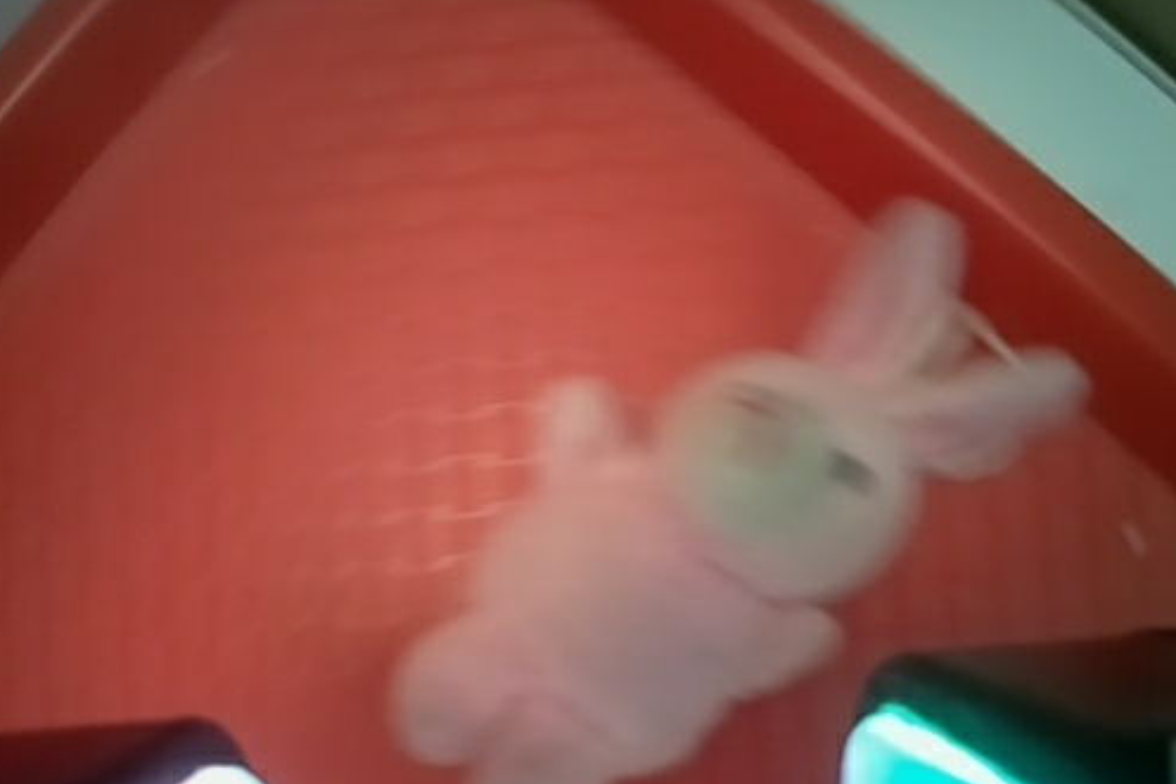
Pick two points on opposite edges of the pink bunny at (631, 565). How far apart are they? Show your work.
True size ≈ 12.4 cm
Endpoints: (399, 736), (971, 317)
Apparent size = √((971 − 399)² + (736 − 317)²) = 709 px
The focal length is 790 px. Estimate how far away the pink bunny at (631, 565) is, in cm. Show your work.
Distance = focal length × true size ÷ apparent size = 790 × 12.4 ÷ 709 = 13.8 cm
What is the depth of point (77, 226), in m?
0.14
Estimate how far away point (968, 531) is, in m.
0.14
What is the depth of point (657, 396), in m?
0.14
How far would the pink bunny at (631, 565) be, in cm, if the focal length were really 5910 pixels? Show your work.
Distance = focal length × true size ÷ apparent size = 5910 × 12.4 ÷ 709 = 103.4 cm
